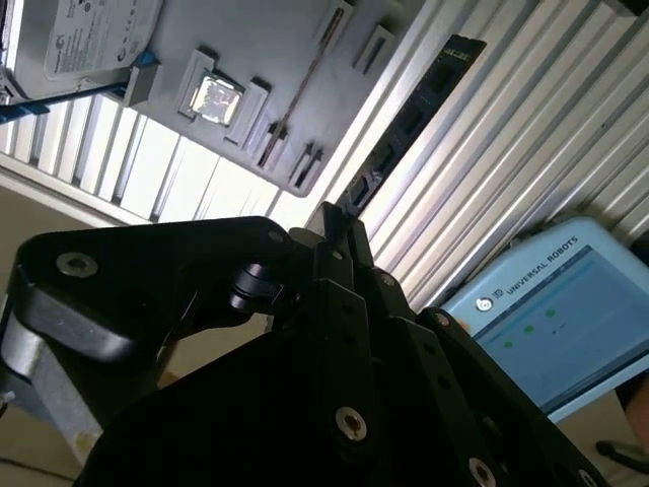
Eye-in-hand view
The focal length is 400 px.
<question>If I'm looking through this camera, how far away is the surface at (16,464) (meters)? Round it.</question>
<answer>Around 1.98 m.</answer>
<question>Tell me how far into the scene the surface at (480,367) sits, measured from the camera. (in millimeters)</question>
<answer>Around 96 mm.</answer>
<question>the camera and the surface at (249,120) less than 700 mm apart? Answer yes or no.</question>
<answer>Yes.</answer>
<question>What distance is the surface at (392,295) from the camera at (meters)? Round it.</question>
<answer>Around 0.11 m.</answer>
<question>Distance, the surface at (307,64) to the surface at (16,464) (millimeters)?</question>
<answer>Around 2573 mm.</answer>
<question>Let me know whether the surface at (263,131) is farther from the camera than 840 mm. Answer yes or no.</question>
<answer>No.</answer>
